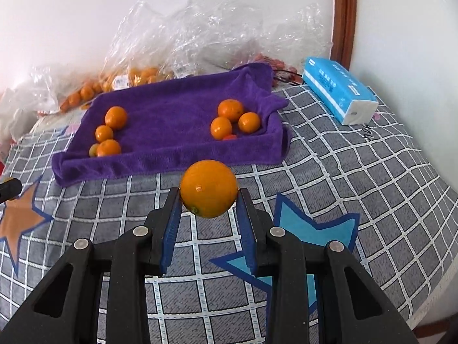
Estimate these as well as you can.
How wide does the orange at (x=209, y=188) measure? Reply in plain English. The orange at (x=209, y=188): about 3.3 cm.
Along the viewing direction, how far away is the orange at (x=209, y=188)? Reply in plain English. Approximately 10.4 cm.
